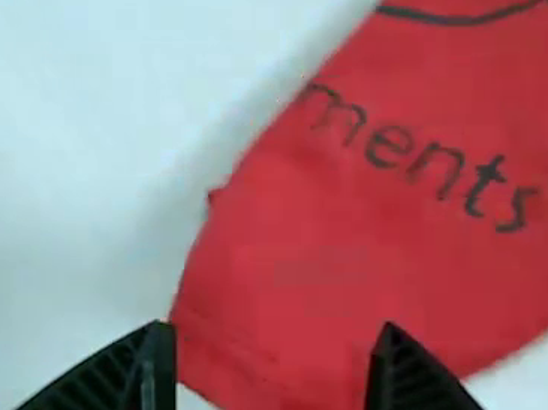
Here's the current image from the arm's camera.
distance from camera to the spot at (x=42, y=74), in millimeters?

That's 222mm.

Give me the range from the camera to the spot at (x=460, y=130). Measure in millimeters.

Roughly 200mm from the viewpoint.

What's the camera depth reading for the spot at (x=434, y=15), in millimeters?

Roughly 199mm from the viewpoint.

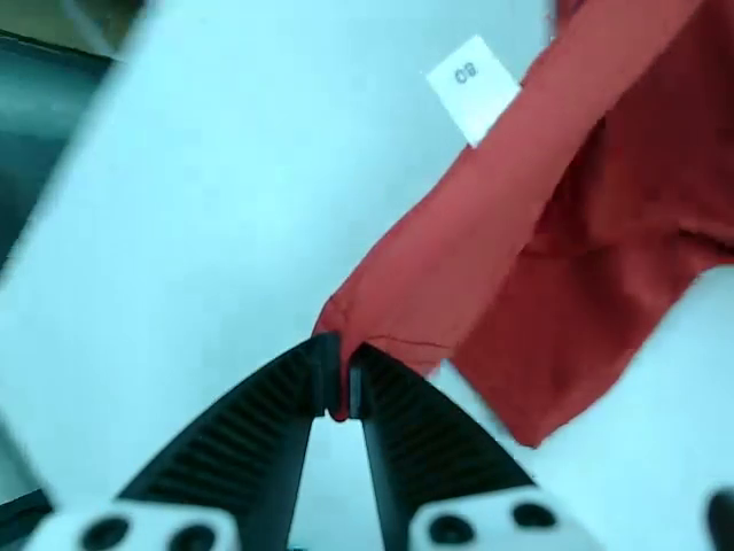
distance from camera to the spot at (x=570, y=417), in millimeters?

That's 270mm.

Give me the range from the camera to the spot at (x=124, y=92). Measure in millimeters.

Roughly 375mm from the viewpoint.

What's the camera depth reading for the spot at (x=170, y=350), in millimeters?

Roughly 386mm from the viewpoint.

